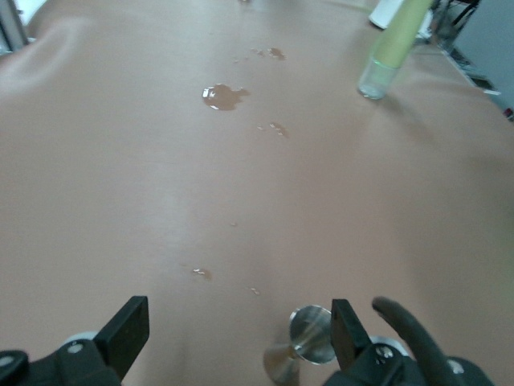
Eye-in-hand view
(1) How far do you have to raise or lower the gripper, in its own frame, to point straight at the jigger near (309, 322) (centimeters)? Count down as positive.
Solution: 5.9
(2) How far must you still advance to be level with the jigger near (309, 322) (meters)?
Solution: 0.107
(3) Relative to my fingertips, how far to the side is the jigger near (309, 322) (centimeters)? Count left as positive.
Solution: -5.5
